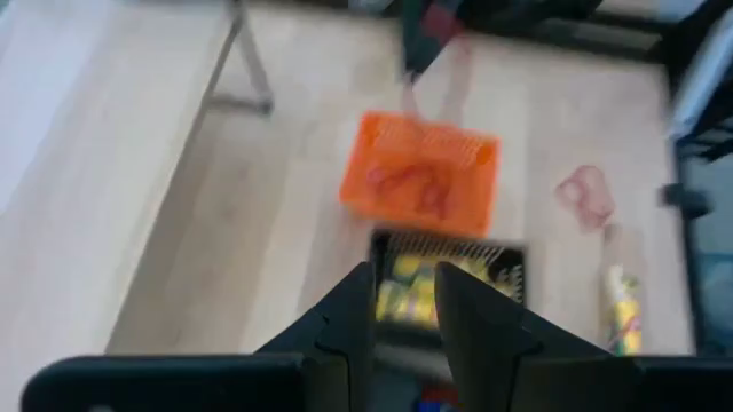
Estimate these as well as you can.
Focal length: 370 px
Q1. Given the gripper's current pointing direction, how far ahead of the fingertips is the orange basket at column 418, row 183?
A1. 32.9 cm.

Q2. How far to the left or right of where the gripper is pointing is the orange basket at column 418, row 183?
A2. 4.7 cm right.

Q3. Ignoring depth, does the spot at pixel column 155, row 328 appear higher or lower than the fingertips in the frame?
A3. Lower.

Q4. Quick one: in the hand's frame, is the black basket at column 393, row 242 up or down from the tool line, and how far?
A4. 10.8 cm down.

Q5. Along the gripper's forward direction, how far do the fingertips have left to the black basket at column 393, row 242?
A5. 25.4 cm.

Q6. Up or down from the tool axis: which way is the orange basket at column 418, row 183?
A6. Down.

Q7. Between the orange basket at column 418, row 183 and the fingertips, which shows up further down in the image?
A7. The fingertips.

